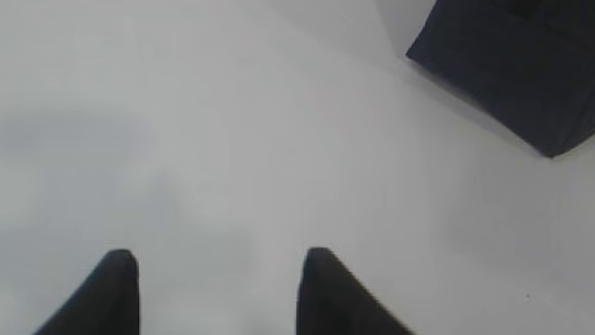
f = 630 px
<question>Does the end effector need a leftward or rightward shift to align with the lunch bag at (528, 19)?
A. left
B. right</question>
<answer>B</answer>
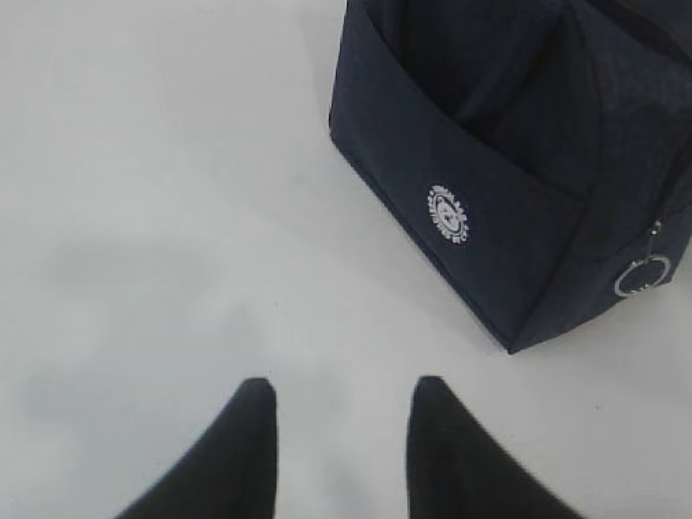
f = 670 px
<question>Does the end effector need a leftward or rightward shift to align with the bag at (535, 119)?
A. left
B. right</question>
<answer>B</answer>
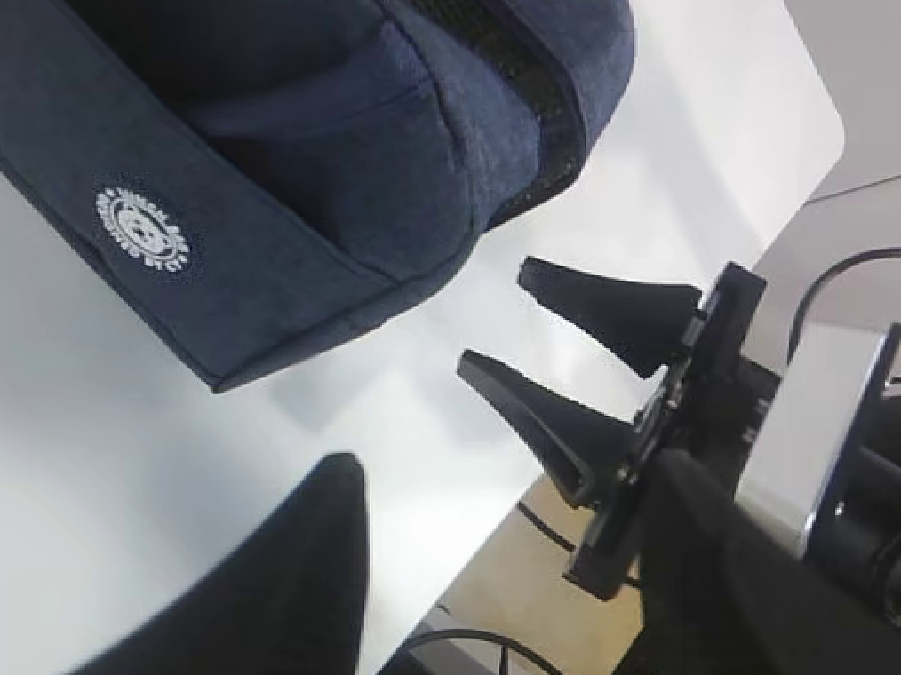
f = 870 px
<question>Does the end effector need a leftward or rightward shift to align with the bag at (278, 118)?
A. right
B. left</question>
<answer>B</answer>
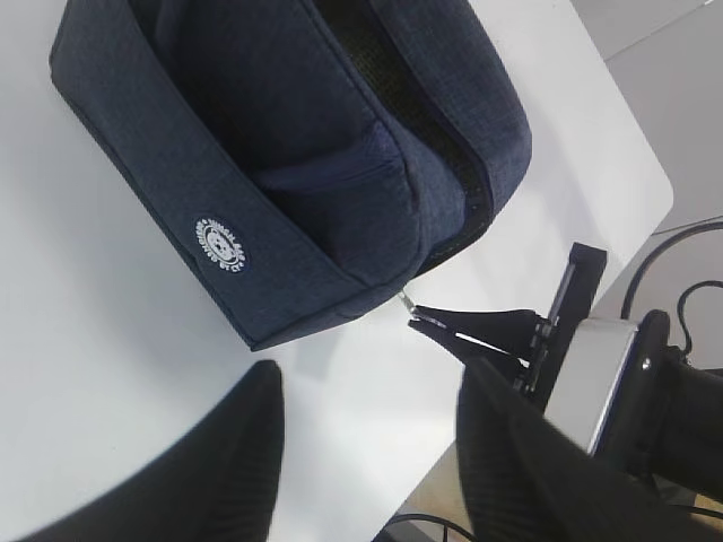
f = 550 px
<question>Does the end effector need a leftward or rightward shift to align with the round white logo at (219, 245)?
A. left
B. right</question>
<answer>A</answer>
